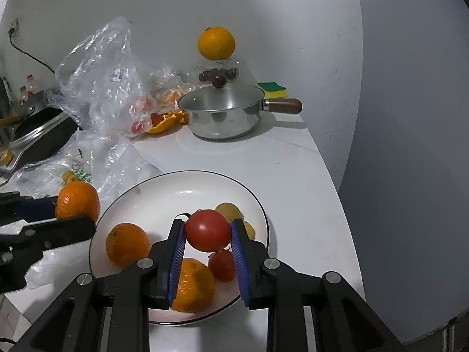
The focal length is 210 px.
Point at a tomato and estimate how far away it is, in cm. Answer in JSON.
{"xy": [207, 230], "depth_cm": 10.9}
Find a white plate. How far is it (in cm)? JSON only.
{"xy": [152, 206], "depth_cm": 24.4}
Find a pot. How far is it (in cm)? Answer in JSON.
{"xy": [227, 112], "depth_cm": 32.0}
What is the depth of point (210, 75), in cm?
49.9
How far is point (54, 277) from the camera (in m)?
0.17
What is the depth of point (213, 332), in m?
0.13
